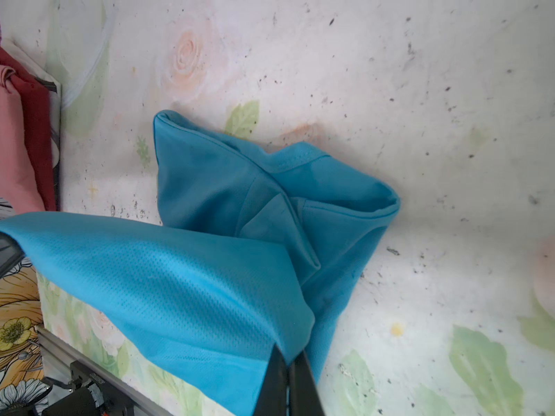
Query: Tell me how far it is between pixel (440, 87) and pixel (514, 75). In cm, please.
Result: approx. 3.0 centimeters
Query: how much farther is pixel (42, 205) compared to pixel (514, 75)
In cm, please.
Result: approx. 28.0 centimeters
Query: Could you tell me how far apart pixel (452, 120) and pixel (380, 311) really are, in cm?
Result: approx. 11.5 centimeters
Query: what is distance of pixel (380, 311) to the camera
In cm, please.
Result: approx. 15.0 centimeters
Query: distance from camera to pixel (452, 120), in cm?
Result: approx. 12.4 centimeters
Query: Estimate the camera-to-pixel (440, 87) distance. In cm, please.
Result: approx. 12.6 centimeters
